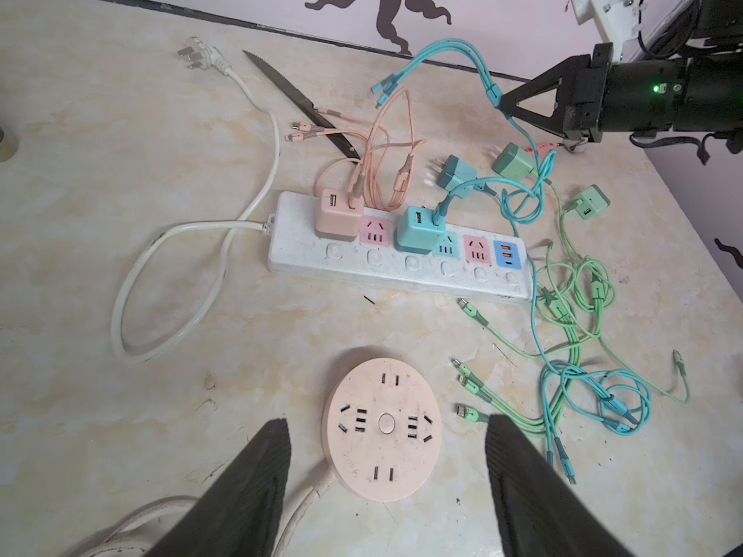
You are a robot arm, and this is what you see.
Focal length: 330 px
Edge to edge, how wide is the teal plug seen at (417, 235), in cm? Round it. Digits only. 5
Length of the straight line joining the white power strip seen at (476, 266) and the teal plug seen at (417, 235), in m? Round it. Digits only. 0.09
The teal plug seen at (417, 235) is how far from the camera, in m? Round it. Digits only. 0.32
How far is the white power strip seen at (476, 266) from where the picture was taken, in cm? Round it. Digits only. 37
